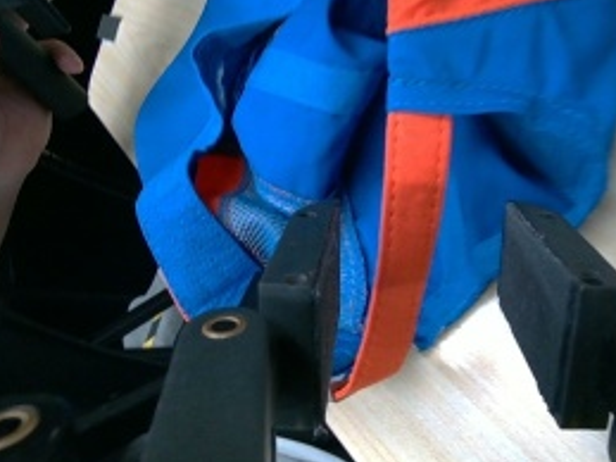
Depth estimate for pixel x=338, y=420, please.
7 in

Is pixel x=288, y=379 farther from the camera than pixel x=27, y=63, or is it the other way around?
pixel x=27, y=63

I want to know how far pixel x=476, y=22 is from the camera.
4 in

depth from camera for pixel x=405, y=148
5 in

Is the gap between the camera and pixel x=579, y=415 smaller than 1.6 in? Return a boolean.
false

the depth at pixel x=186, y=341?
3 in

